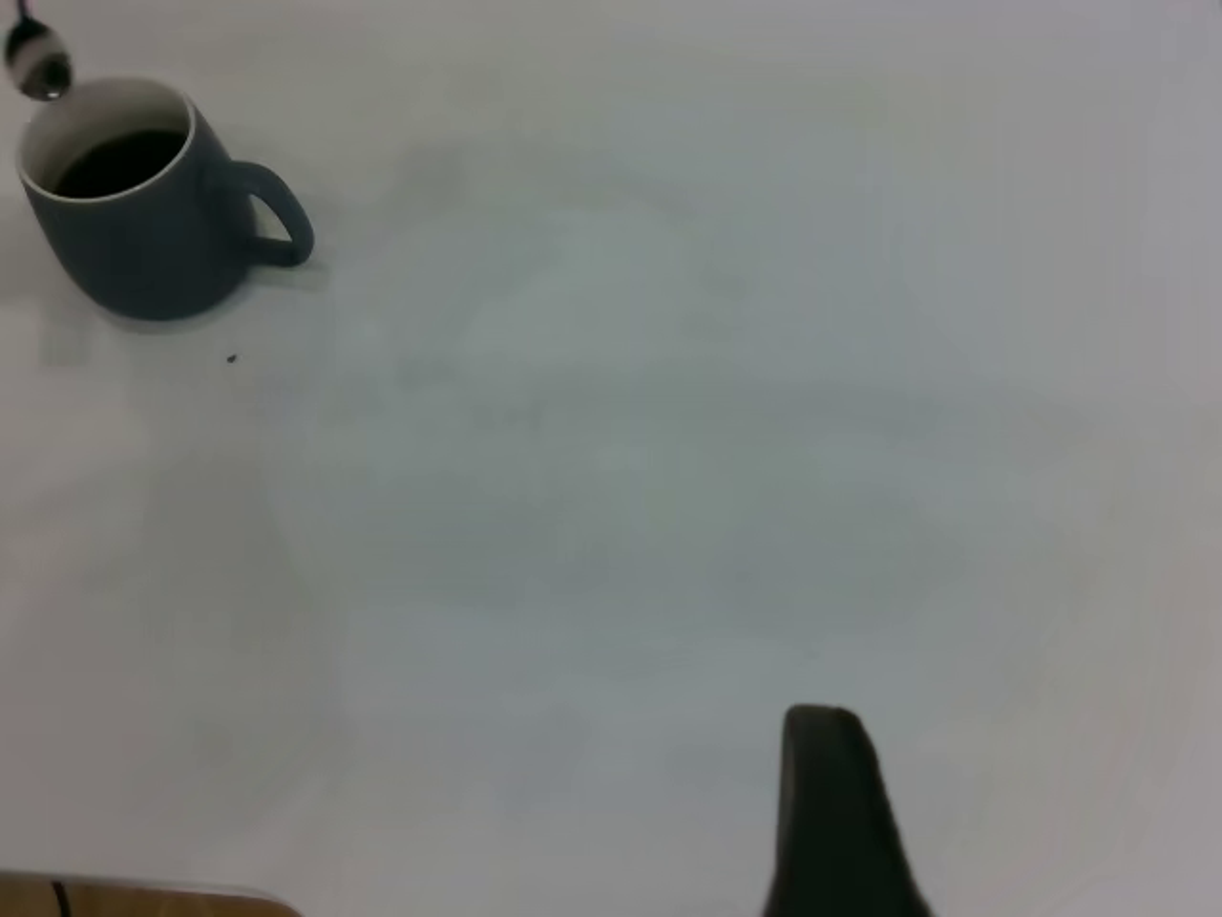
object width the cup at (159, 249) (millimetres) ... 92
